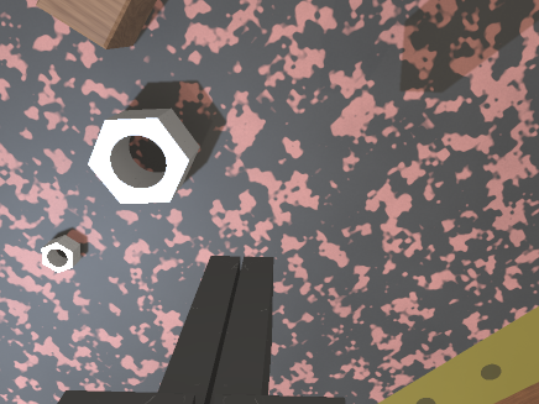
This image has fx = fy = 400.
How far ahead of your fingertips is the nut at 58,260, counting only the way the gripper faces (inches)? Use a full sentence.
Depth-wise, along the approach, the nut at 58,260 lies in front of the fingers by 3.0 inches.
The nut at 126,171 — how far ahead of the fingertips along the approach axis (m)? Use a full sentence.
For the fingertips to be even with the nut at 126,171, the arm must advance 0.066 metres.
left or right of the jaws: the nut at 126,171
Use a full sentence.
To reach the nut at 126,171, the hand has to go left.
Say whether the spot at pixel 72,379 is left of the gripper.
Yes.
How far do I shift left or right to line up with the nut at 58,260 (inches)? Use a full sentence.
The horizontal offset in the image from the tool tip to the nut at 58,260 is 3.5 inches left.
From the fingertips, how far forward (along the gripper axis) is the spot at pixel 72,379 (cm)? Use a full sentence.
The along-axis distance from the fingertips to the spot at pixel 72,379 works out to 8.1 centimetres.
